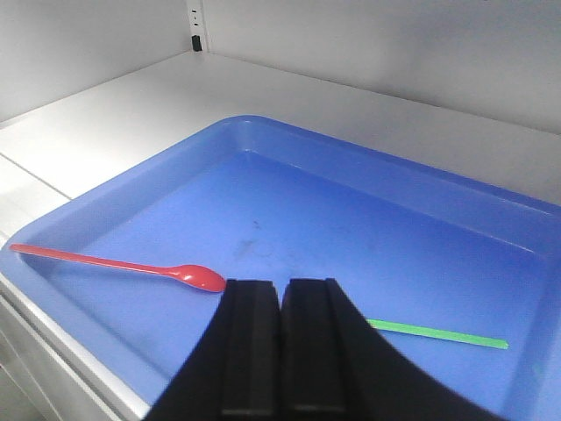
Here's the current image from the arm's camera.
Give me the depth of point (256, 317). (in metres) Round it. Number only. 0.09
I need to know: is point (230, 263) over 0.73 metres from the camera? no
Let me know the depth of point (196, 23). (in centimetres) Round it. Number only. 70
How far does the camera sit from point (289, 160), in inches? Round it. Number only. 16
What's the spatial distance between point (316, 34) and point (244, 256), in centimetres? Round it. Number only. 38
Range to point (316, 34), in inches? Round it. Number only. 23
